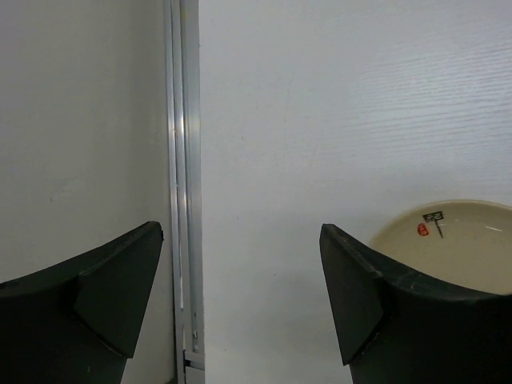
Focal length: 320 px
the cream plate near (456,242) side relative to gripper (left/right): Right
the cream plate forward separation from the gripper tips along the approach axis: 0.038 m
